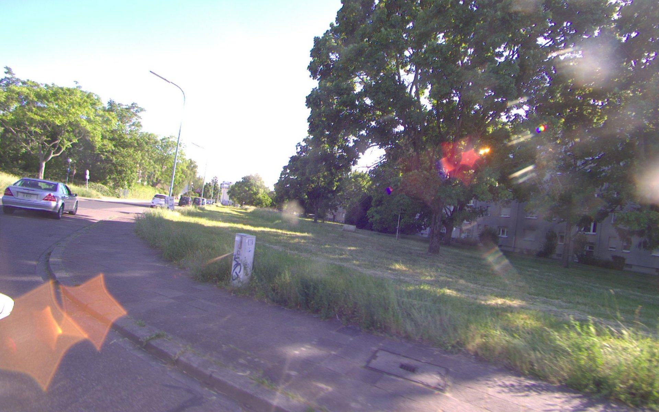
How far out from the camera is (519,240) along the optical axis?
144 feet

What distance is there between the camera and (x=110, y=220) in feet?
51.2

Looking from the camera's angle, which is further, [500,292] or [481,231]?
[481,231]

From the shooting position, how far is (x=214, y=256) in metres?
7.31

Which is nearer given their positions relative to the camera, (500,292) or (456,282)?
(500,292)

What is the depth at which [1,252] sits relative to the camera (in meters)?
6.87

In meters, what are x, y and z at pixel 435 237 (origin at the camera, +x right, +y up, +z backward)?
(5.55, -1.13, -17.95)

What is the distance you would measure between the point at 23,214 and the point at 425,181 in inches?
638

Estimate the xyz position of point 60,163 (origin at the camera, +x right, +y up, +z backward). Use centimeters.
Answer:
(-3529, 645, -4426)

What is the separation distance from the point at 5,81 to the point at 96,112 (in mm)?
11092

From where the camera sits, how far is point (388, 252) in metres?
15.4

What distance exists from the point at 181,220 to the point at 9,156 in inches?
1656

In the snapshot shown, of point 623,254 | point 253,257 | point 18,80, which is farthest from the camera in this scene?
point 18,80

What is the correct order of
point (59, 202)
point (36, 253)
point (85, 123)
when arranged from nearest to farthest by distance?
1. point (36, 253)
2. point (59, 202)
3. point (85, 123)

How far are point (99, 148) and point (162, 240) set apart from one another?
41.4 m

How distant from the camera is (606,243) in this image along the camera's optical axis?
35044 millimetres

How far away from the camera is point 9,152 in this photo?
41.7 m

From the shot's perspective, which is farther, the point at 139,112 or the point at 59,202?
the point at 139,112

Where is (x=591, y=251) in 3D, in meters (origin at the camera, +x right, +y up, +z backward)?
(28.10, -3.80, -36.51)

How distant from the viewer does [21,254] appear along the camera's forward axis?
699cm

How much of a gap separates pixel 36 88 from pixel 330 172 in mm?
44551

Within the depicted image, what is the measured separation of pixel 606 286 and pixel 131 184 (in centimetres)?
5890

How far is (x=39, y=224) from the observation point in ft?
38.6
